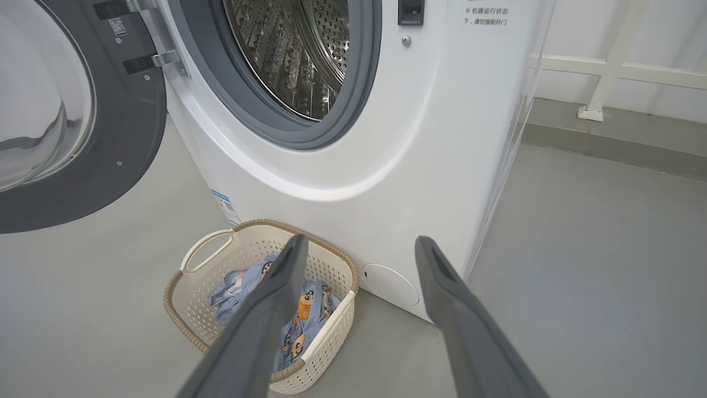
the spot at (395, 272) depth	41.9 centimeters.
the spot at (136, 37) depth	37.4 centimeters.
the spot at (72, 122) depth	37.4 centimeters.
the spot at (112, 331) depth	51.2 centimeters.
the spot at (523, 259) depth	56.4 centimeters.
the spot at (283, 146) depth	42.0 centimeters.
